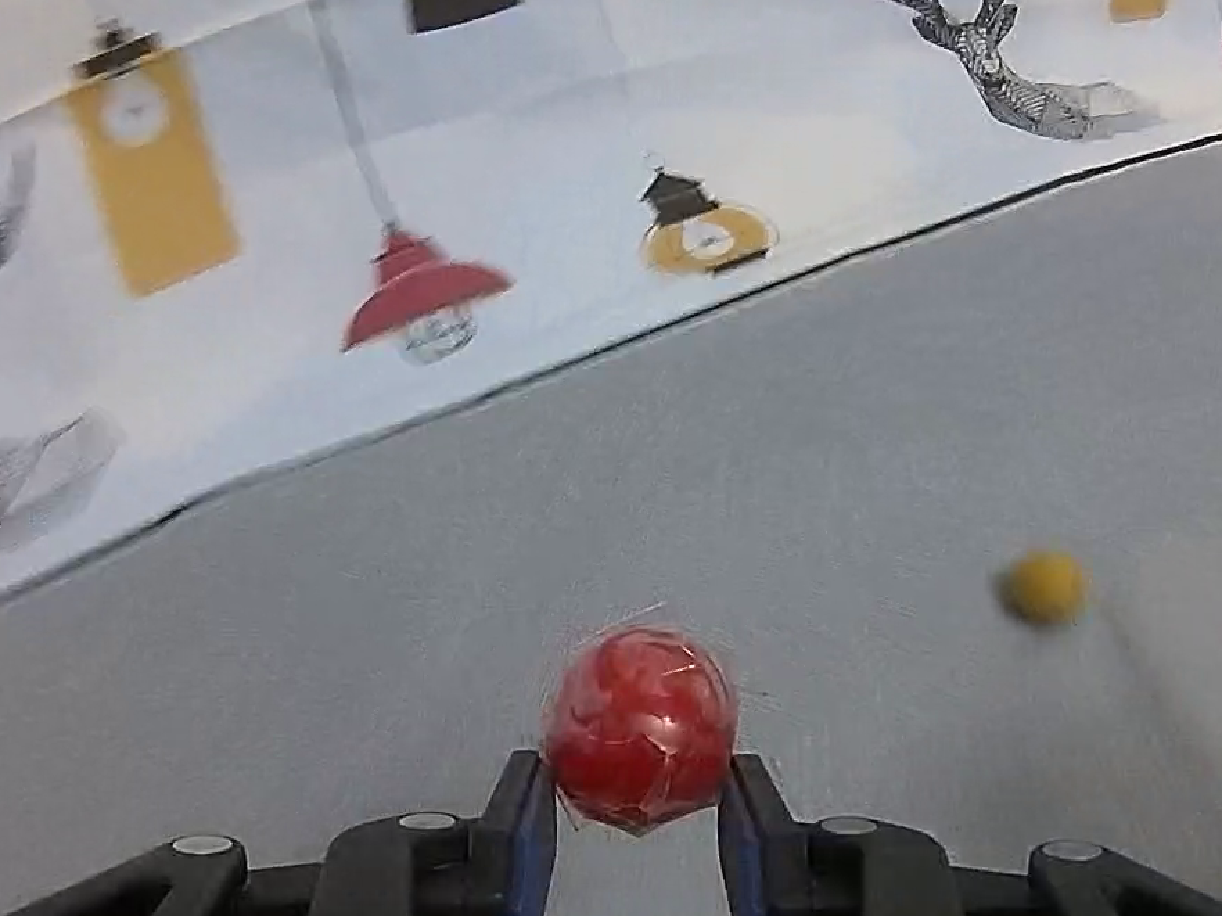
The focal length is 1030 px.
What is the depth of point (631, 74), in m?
0.491
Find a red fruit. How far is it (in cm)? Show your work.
Pixel: (642, 735)
Endpoints: (625, 832), (654, 628)
Span in the image = √((654 − 625)² + (832 − 628)²) = 206 px
True span ≈ 3.1 cm
Distance = focal length × true span ÷ span in the image = 1030 × 3.1 ÷ 206 = 15.5 cm
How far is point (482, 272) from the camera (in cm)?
46.6
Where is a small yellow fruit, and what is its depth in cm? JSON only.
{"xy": [1043, 589], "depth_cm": 33.6}
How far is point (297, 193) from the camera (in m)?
0.450
